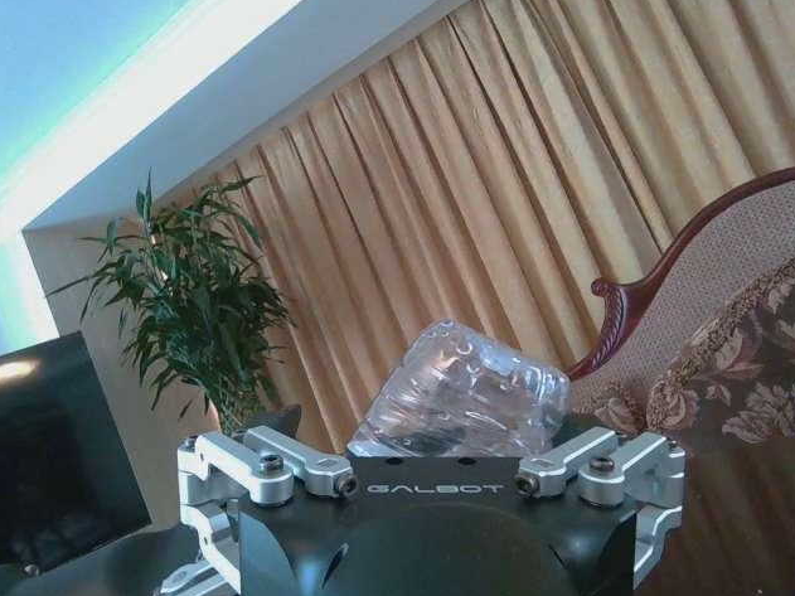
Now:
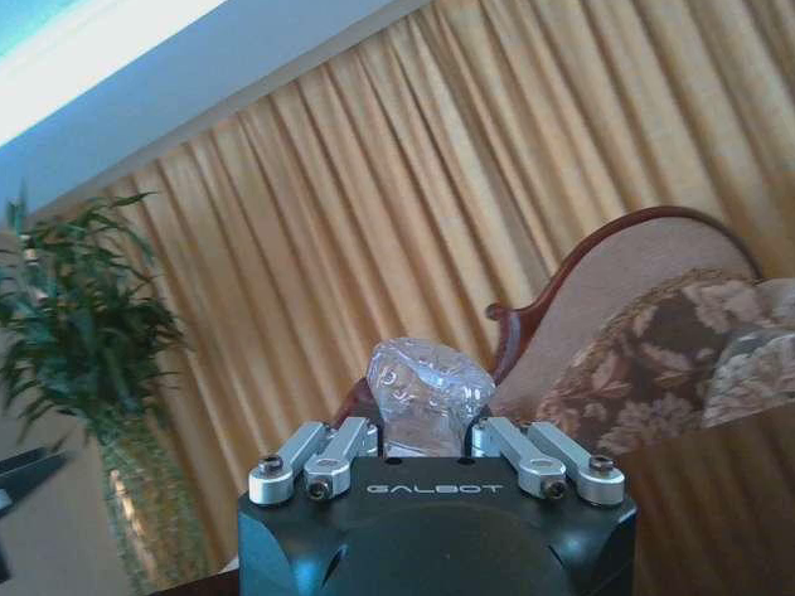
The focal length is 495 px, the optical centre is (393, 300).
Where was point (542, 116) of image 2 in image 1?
[654, 73]
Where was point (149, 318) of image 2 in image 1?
[256, 295]
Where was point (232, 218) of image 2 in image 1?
[329, 198]
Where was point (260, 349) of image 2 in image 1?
[357, 325]
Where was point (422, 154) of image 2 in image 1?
[520, 123]
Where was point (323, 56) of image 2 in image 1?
[414, 29]
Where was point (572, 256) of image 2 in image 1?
[690, 226]
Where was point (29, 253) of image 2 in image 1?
[153, 238]
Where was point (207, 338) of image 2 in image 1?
[308, 314]
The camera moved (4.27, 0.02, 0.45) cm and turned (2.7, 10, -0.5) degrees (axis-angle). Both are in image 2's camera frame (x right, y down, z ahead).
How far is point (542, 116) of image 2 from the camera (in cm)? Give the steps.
Same point in image 1: (654, 73)
Lens distortion: small
With the camera's turn undone = (654, 73) rotated by (-2.7, -10, 0.5) degrees = (550, 117)
Shift in x = 550 - 542 = 8 px, too small to triangulate
Estimated depth ≈ 220.1 cm
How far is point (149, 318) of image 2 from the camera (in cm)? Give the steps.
Same point in image 1: (256, 295)
Lens distortion: small
With the camera's turn undone = (256, 295) rotated by (-2.7, -10, 0.5) degrees = (157, 317)
Shift in x = 157 - 149 = 8 px, too small to triangulate
Estimated depth ≈ 203.7 cm
